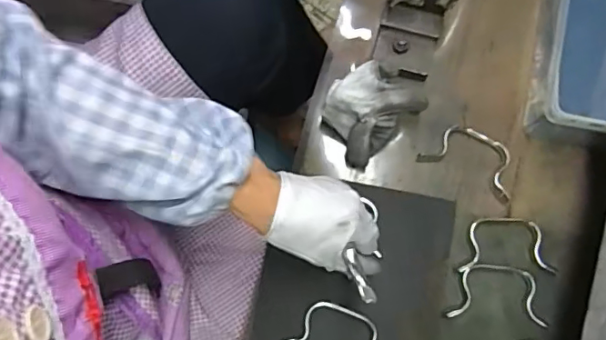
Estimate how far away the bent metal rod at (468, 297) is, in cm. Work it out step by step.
Edge pixels: (444, 314), (548, 325)
True size ≈ 10.2 cm
Size in the image = sqrt((548 - 444)^2 + (325 - 314)^2) = 105 px
Focal length ≈ 530 px
Depth = focal length * true size / size in the image = 530 * 10.2 / 105 = 51.5 cm
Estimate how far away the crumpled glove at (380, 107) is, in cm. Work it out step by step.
Edge pixels: (346, 162), (422, 87)
True size ≈ 10.8 cm
Size in the image = sqrt((422 - 346)^2 + (162 - 87)^2) = 107 px
Depth = focal length * true size / size in the image = 530 * 10.8 / 107 = 53.5 cm
